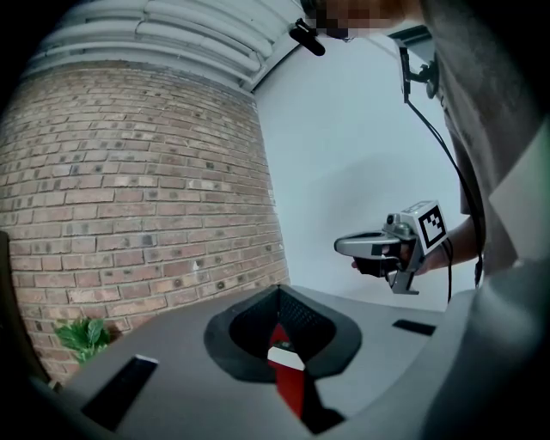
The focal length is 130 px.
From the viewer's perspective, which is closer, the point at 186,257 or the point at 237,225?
the point at 186,257

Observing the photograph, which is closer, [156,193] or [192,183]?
[156,193]

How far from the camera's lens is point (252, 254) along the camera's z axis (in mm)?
673

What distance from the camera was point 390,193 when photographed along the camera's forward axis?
449 mm

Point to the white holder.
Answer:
(284, 356)

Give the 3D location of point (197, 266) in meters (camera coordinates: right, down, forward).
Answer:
(-0.319, 0.192, 0.477)

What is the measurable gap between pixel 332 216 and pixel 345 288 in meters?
0.40

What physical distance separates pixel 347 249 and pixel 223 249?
20.80 inches

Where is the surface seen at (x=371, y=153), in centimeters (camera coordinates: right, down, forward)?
(46.5, -32.2, 48.9)

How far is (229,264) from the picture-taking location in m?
0.57

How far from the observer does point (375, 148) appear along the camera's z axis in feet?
1.55

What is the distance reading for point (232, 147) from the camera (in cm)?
73.0

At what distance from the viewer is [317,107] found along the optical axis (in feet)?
2.13

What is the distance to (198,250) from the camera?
19.55 inches

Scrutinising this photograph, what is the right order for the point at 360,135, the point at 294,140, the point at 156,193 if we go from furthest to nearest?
the point at 294,140
the point at 360,135
the point at 156,193

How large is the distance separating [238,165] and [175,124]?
43.2 cm

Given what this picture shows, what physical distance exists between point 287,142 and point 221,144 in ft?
1.43

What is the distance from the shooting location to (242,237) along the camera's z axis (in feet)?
2.16
